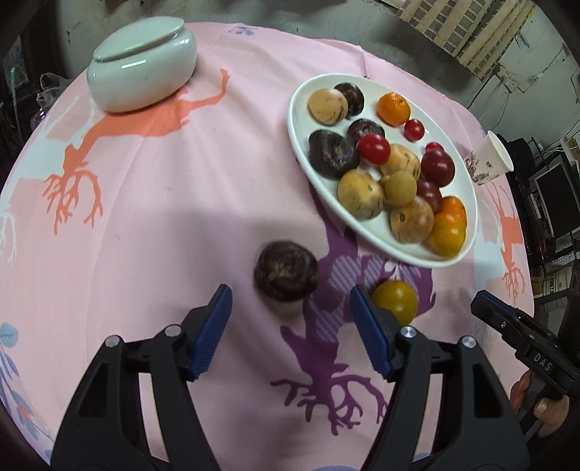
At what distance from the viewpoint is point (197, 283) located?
14.0 centimetres

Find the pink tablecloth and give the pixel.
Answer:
[152, 203]

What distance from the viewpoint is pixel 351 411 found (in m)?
0.130

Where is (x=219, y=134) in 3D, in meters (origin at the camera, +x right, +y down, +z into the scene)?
(-0.065, -0.090, 0.187)

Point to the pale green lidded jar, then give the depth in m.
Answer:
(141,69), 0.135 m

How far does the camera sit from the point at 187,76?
0.190 metres

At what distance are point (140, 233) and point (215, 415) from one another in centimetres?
14.5

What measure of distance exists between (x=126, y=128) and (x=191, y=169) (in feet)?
0.342

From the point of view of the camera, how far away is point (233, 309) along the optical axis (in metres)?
0.140

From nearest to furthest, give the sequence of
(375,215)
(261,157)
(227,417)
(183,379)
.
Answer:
(183,379), (227,417), (375,215), (261,157)

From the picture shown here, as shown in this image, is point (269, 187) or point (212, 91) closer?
point (269, 187)

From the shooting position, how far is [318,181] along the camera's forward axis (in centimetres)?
15.4

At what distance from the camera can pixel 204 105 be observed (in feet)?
0.644

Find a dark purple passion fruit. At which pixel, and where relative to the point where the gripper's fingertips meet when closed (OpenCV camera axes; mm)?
(286, 275), offset (-2, -6, 9)

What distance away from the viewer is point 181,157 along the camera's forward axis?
6.59 inches

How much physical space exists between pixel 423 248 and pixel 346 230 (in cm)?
8.1

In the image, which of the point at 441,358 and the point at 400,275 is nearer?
the point at 441,358

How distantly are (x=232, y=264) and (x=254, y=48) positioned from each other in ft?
0.968

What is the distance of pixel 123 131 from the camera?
0.164 meters

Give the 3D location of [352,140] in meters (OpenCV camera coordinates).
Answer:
(0.063, -0.092, 0.208)
